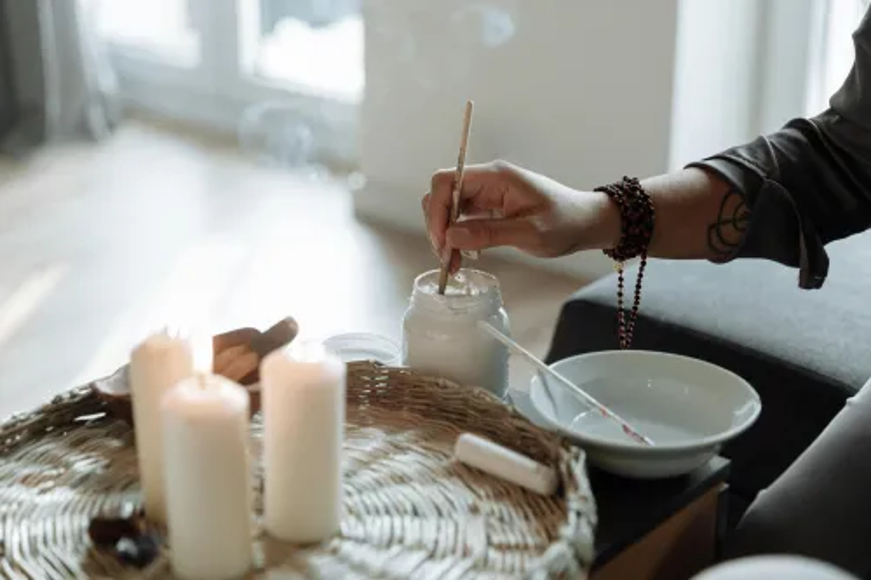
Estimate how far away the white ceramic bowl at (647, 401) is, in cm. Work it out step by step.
Opposite edges: (533, 411), (760, 411)
True size ≈ 19.6 cm
Size in pixels = 760 − 533 = 227 px
Focal length ≈ 1290 px
Depth = focal length × true size ÷ size in pixels = 1290 × 19.6 ÷ 227 = 111.4 cm
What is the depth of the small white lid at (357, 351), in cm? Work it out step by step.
Opposite edges: (323, 345), (401, 350)
True size ≈ 7.5 cm
Size in pixels = √((401 − 323)² + (350 − 345)²) = 78 px
Depth = focal length × true size ÷ size in pixels = 1290 × 7.5 ÷ 78 = 124.0 cm
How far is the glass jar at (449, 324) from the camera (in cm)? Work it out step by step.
Opposite edges: (461, 268), (461, 383)
True size ≈ 10.0 cm
Size in pixels = 383 − 268 = 115 px
Depth = focal length × true size ÷ size in pixels = 1290 × 10.0 ÷ 115 = 112.2 cm
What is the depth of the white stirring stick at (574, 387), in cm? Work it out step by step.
Opposite edges: (479, 322), (649, 445)
True size ≈ 17.6 cm
Size in pixels = √((649 − 479)² + (445 − 322)²) = 210 px
Depth = focal length × true size ÷ size in pixels = 1290 × 17.6 ÷ 210 = 108.1 cm
